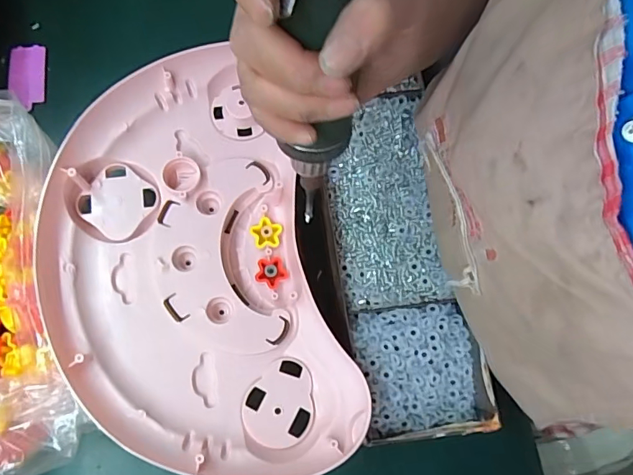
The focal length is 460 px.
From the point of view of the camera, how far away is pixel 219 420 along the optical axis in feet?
1.082

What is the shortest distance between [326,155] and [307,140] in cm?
2.7

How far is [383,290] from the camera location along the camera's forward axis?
0.370 metres

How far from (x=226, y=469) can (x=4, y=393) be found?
0.547 feet

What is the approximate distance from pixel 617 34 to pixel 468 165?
0.080m

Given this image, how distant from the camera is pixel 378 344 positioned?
356mm

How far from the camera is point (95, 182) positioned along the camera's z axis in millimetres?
369

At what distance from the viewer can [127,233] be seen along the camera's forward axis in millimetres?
363

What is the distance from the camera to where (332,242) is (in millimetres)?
379

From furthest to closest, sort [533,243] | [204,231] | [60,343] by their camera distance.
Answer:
[204,231], [60,343], [533,243]

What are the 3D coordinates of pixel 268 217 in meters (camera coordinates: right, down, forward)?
(-0.041, -0.016, 0.389)

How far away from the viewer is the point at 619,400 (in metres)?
0.241

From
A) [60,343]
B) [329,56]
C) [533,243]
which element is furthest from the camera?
[60,343]

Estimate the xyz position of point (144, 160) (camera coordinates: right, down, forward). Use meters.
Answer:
(-0.146, -0.065, 0.381)

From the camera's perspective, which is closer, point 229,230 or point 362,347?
point 362,347

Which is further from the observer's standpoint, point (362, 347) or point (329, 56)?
point (362, 347)

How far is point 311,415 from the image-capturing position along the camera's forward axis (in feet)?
1.109

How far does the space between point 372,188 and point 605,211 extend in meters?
0.213

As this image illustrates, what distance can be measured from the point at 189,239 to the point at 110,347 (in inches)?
4.06

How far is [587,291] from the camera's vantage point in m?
0.211

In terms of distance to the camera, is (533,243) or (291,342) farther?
(291,342)

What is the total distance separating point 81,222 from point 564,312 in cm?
33.5

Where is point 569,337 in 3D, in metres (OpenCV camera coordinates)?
(0.119, 0.048, 0.227)
